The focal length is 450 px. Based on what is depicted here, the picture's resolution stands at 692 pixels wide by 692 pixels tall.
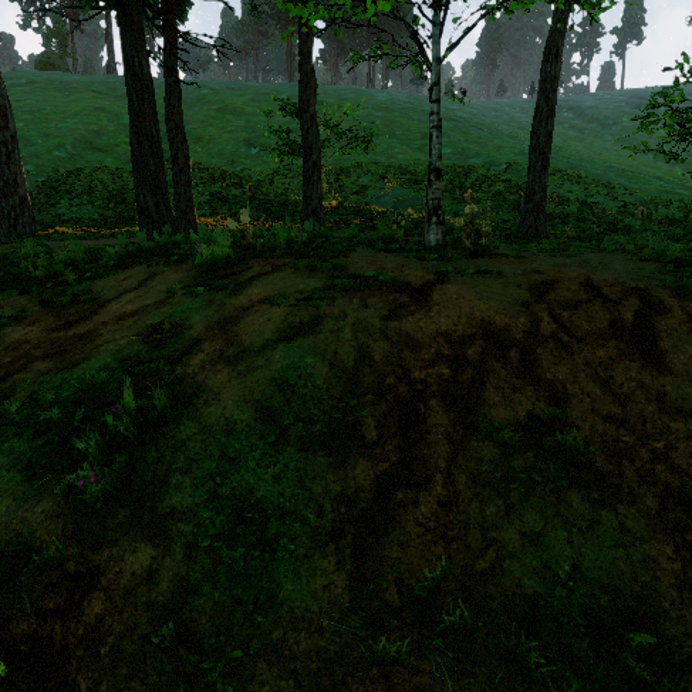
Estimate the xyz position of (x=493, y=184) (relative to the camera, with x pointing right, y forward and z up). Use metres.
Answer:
(9.50, 28.95, 10.36)

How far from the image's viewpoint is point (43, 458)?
3.56 meters

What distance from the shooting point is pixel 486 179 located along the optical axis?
99.7 ft

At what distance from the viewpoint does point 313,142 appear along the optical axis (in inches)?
571

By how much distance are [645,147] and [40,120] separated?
48.4 meters

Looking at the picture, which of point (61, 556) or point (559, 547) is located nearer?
point (61, 556)

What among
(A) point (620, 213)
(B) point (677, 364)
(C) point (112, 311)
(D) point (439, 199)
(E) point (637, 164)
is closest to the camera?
(B) point (677, 364)

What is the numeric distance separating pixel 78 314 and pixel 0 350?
94 cm

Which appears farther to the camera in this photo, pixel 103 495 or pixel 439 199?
pixel 439 199

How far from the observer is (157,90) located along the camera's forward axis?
208 feet

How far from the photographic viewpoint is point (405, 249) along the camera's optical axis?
23.4 feet

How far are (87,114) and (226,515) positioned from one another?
174 ft

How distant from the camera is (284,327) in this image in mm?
4294

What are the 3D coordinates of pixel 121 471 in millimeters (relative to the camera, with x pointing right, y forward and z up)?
(-1550, 3181, -867)

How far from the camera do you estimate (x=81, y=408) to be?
13.0 ft

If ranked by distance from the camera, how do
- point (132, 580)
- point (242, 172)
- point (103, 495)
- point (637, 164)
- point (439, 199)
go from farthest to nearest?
point (637, 164) → point (242, 172) → point (439, 199) → point (103, 495) → point (132, 580)

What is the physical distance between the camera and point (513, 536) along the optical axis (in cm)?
322

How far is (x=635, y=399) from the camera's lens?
3.79 meters

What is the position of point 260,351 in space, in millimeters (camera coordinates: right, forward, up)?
(-751, 4059, -52)

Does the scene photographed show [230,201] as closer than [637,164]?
Yes

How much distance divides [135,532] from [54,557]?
49cm

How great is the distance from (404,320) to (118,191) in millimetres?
30376

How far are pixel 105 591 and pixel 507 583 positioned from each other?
2.62 metres
